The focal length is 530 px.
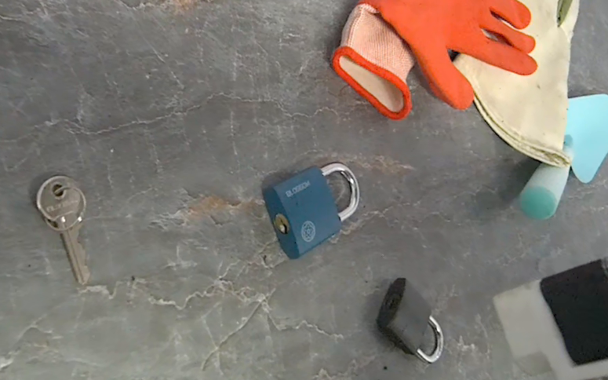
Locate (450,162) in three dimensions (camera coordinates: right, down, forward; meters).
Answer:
(0.102, -0.019, 0.397)

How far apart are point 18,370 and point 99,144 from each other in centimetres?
9.2

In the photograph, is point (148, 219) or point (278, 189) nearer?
point (148, 219)

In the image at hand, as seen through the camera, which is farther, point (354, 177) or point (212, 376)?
point (354, 177)

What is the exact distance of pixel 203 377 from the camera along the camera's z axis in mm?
244

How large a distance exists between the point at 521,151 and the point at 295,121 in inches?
8.74

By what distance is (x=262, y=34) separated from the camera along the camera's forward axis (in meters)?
0.29

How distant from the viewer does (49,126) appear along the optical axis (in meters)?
0.21

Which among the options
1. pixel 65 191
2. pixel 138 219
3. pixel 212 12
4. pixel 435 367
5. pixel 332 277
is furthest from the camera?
pixel 435 367

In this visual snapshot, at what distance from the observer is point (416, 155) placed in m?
0.37

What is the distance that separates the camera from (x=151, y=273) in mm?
233

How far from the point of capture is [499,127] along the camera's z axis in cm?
43.4

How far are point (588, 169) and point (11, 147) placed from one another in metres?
0.49

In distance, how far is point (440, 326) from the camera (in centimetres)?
36.4

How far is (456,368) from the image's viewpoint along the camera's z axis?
36.9 cm

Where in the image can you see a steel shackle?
(354, 192)

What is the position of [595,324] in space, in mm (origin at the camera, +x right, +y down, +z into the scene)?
(103, 45, 208)

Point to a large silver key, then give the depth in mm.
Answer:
[63,213], 209 mm

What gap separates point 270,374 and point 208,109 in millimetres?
129
